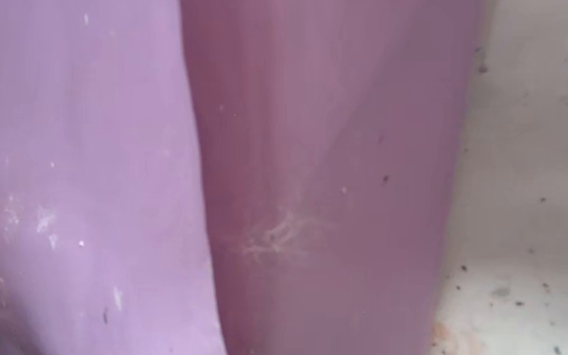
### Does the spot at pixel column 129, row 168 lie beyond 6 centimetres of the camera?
yep

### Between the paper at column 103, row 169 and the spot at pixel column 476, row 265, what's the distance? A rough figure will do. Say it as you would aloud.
eleven centimetres

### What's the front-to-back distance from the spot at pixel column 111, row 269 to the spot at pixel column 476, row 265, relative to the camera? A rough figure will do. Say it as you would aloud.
four centimetres

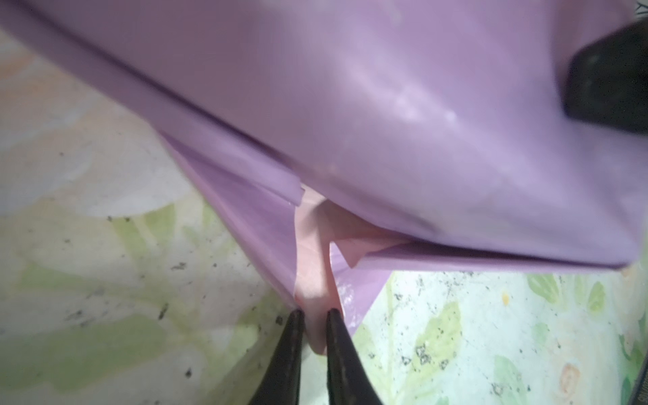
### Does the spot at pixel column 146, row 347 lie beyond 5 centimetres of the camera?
yep

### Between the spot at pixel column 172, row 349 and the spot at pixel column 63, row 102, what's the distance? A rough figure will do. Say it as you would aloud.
nine centimetres

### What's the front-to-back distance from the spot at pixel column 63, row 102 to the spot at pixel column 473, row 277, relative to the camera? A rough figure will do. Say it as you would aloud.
seven centimetres

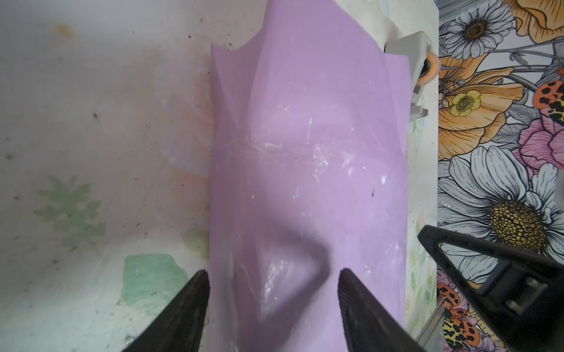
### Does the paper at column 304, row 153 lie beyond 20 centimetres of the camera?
nope

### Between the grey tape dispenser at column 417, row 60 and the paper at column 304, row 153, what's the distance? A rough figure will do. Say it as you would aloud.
thirty centimetres

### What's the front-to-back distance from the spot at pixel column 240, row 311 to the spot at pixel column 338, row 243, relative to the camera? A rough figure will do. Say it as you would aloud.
two centimetres

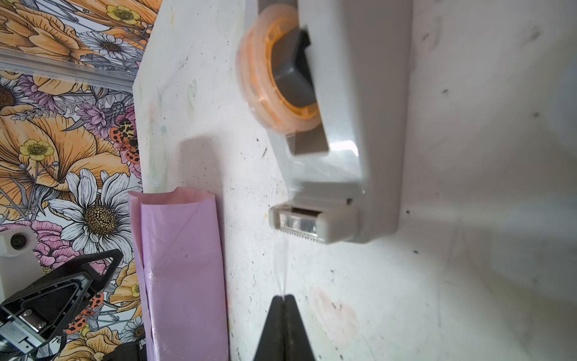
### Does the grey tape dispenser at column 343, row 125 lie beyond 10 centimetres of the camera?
nope

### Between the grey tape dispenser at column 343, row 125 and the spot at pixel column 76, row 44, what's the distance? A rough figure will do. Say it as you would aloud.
eighty-one centimetres

